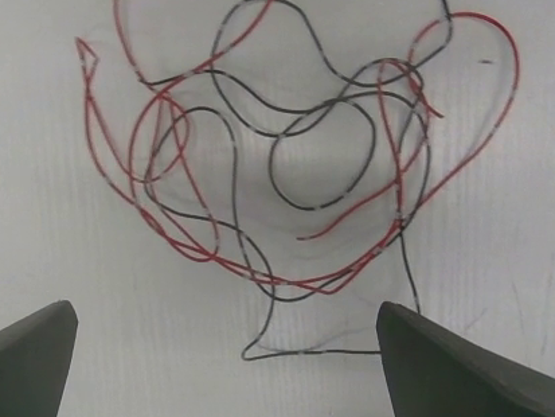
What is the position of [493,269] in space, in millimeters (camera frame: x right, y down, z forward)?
(95, 27, 239)

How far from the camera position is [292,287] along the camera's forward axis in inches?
9.88

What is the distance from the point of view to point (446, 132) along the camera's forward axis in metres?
0.234

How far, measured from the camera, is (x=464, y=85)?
23.1cm

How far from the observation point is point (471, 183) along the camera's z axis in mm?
235

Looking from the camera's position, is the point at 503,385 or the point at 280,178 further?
the point at 280,178

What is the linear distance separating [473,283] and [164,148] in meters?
0.154

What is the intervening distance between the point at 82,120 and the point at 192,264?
3.47 inches

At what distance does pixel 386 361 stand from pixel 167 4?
0.182 meters

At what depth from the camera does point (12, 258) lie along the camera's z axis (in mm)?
270

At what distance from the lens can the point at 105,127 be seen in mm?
251

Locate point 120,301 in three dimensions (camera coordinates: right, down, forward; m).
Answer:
(-0.081, 0.048, 0.264)

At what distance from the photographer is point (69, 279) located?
10.48 inches

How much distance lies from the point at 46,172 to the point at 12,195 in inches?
0.96

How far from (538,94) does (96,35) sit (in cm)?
19.4

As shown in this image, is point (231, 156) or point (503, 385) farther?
point (231, 156)

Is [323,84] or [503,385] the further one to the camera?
[323,84]

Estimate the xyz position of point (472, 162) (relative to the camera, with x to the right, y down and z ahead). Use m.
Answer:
(0.082, -0.019, 0.234)

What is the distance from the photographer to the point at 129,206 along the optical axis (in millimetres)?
255

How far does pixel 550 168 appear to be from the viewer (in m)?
0.231

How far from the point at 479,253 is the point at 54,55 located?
8.53 inches
